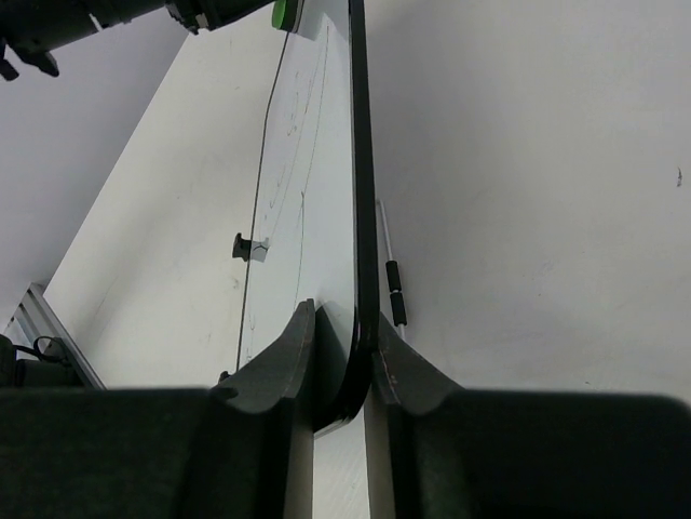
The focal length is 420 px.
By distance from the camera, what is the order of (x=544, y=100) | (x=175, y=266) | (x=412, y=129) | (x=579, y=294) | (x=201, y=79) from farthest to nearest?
1. (x=201, y=79)
2. (x=175, y=266)
3. (x=412, y=129)
4. (x=544, y=100)
5. (x=579, y=294)

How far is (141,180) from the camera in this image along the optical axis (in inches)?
26.83

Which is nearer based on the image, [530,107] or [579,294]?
[579,294]

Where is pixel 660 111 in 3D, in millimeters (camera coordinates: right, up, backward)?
(210, 103, -280)

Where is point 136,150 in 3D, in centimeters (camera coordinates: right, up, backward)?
(-36.9, 20.1, -73.4)

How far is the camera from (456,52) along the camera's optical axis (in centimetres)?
39.9

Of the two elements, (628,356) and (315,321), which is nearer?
(315,321)

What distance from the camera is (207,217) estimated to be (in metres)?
0.54

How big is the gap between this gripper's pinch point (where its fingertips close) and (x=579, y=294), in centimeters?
19.6

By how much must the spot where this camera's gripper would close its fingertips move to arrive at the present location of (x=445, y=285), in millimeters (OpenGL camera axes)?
(78, 2, -178)

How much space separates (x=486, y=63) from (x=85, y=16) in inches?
12.56

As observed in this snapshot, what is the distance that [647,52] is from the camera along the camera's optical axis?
0.30 metres

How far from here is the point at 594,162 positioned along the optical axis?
29.3 centimetres

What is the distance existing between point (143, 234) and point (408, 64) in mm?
442

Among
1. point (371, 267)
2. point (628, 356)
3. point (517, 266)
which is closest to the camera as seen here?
point (371, 267)

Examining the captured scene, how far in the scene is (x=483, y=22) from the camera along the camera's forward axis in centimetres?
39.2

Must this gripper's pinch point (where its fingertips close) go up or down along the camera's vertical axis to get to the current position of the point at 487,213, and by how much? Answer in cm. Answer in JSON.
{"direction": "up", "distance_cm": 5.8}

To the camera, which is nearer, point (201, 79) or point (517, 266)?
point (517, 266)

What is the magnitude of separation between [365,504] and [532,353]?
0.530ft

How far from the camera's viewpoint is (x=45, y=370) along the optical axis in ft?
1.78

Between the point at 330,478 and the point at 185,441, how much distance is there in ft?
1.09

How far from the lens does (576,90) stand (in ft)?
1.04

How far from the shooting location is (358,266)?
11.3 cm

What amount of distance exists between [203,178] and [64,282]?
1.182 feet

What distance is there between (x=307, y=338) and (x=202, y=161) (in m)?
0.55

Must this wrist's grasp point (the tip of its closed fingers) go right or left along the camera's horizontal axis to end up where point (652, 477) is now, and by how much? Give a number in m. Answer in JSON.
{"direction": "right", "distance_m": 0.024}

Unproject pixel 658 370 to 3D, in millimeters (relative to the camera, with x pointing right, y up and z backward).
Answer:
(178, -60, -238)
